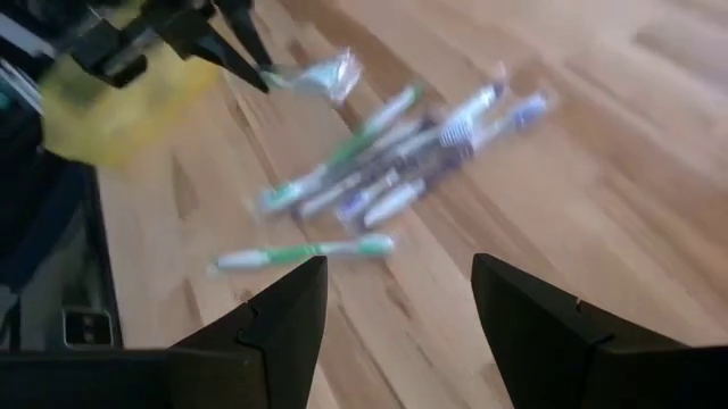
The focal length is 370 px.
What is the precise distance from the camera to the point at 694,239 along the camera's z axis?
0.23 metres

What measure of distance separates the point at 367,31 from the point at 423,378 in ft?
1.17

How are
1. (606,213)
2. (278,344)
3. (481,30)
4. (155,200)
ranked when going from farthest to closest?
(155,200)
(481,30)
(606,213)
(278,344)

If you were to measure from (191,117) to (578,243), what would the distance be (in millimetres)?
458

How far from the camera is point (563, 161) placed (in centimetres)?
27.7

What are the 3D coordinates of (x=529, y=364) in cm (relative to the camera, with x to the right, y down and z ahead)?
(3.3, 3.3, 7.6)

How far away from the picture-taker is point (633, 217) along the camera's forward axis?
246 millimetres

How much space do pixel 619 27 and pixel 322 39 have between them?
0.30 m

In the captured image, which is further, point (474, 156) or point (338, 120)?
point (338, 120)

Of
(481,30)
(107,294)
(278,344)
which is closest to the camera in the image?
(278,344)

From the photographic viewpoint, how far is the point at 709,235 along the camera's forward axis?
0.743 ft

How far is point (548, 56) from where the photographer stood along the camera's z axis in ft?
1.04

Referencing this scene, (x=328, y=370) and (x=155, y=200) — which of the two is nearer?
(x=328, y=370)

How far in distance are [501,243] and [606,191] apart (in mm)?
81

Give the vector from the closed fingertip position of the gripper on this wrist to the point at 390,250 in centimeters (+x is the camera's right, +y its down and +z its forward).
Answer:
(0.6, 1.9, 19.2)

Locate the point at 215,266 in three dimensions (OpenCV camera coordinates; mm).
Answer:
(-153, 61, 362)

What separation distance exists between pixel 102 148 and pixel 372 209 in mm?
393

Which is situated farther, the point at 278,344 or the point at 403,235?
the point at 403,235

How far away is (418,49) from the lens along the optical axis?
37.6 centimetres

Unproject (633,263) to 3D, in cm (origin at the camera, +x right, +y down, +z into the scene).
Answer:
(16.9, 3.8, 23.6)

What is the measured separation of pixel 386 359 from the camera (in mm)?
269

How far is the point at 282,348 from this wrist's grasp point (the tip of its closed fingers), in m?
0.05

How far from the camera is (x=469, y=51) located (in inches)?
13.83

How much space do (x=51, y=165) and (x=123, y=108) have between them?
0.994 feet

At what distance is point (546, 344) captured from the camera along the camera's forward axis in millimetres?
70

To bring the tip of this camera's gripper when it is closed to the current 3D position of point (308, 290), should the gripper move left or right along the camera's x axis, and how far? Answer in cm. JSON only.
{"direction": "left", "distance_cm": 2.4}

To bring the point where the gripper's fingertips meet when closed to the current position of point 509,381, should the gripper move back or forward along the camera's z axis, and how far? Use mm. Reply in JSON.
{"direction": "back", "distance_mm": 24}
